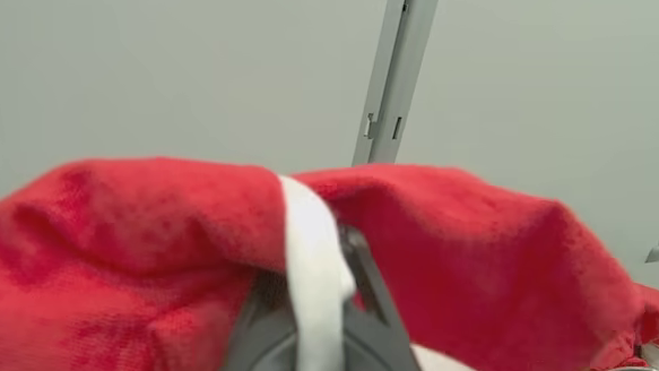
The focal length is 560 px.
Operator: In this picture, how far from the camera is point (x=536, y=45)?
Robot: 91.7 cm
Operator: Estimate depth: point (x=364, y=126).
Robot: 79.5 cm
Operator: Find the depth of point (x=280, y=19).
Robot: 66.4 cm
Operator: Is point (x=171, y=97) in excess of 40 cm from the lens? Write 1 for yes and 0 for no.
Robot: 1
